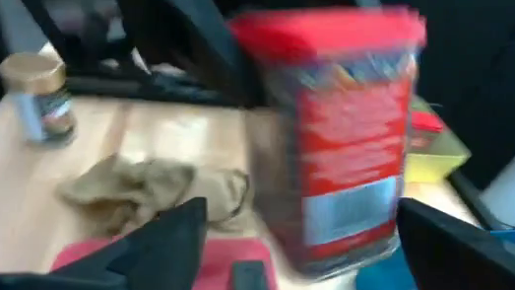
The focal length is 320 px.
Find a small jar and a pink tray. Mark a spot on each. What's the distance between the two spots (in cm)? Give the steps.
Small jar: at (32, 73), depth ≈ 36.3 cm
Pink tray: at (225, 251), depth ≈ 31.4 cm
Difference across the image ≈ 29.8 cm
Depth difference = 36.3 − 31.4 = 4.9 cm
Straight-line distance = √(difference across the image² + depth difference²) = √(29.8² + 4.9²) = 30.2 cm
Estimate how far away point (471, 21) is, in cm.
114.9
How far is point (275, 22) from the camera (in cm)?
8.8
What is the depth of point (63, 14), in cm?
13.1
